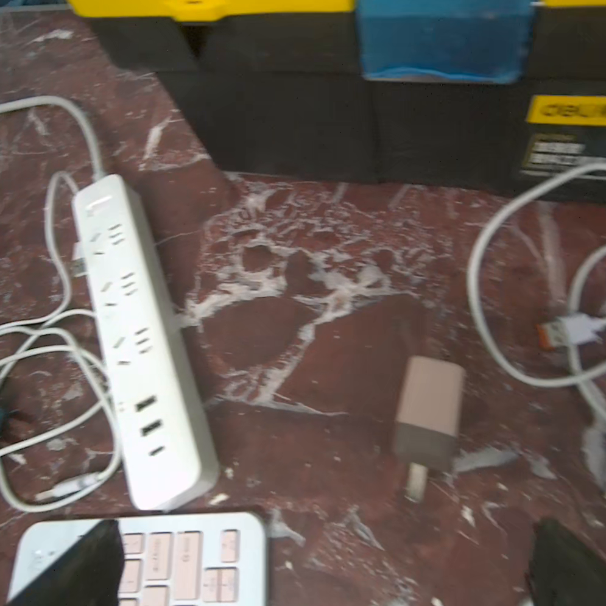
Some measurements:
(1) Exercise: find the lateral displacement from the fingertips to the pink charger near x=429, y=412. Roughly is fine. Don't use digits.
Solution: right: forty-seven millimetres
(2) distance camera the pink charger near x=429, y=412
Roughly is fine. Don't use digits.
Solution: one hundred eighty-eight millimetres
